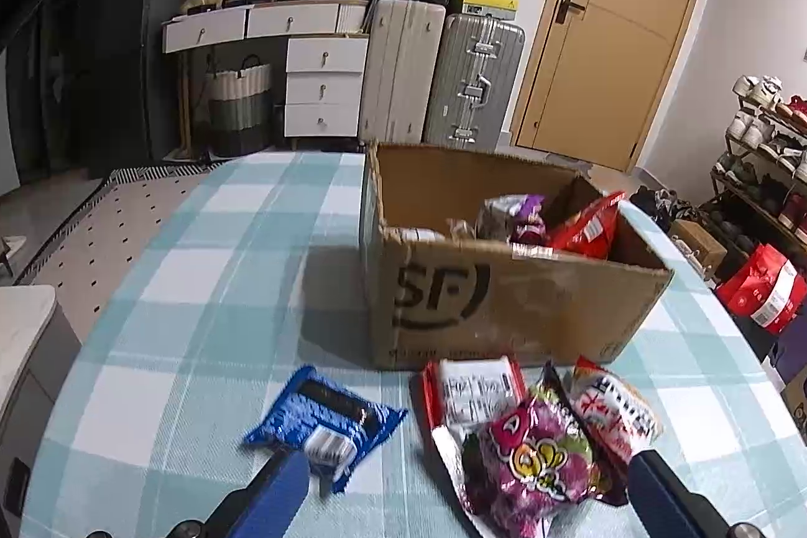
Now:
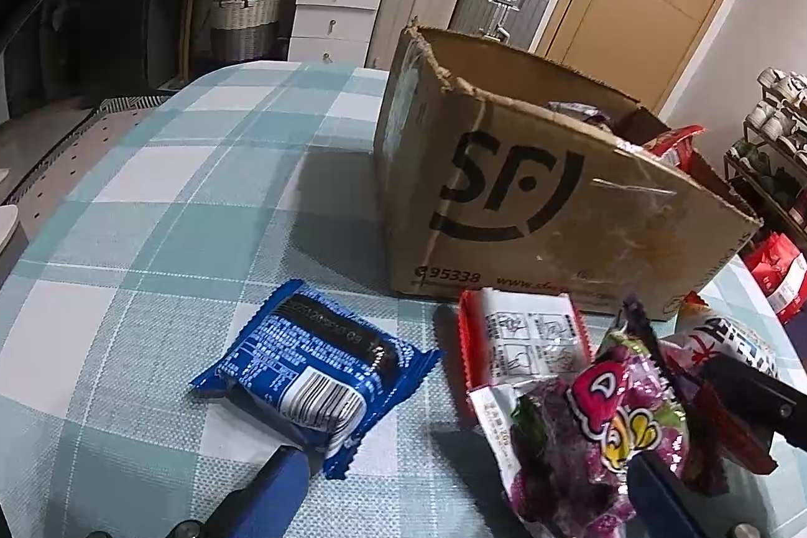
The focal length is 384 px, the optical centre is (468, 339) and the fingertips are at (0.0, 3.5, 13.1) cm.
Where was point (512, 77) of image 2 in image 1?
[459, 177]
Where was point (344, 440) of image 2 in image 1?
[344, 470]
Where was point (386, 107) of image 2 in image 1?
[362, 213]
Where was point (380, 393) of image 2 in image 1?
[366, 439]
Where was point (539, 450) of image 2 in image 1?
[481, 468]
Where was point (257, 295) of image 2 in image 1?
[281, 376]
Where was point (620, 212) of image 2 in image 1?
[533, 295]
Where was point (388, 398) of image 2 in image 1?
[372, 442]
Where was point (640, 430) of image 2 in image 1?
[549, 454]
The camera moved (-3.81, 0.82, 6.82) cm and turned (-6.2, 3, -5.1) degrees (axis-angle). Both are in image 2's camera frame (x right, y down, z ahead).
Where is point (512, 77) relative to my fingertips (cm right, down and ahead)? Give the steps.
Match in image 1: (459, 177)
Lens distortion: too large to triangulate
Estimated depth ≈ 22.4 cm
Right of the camera ≈ 3.1 cm
Down from the camera ≈ -18.6 cm
From the fingertips = (right, down, depth) − fingertips = (3.1, -18.6, 22.4) − (0.0, 3.5, 13.1) = (3.1, -22.1, 9.3) cm
If I closed now, would that point be between the fingertips? no
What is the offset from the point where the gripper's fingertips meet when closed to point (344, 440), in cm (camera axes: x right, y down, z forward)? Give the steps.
Match in image 1: (344, 470)
Lens distortion: too large to triangulate
Estimated depth ≈ 11.3 cm
Right of the camera ≈ -3.9 cm
Down from the camera ≈ 3.2 cm
From the fingertips = (right, down, depth) − fingertips = (-3.9, 3.2, 11.3) − (0.0, 3.5, 13.1) = (-3.9, -0.3, -1.8) cm
If I closed now, would that point be between the fingertips? maybe
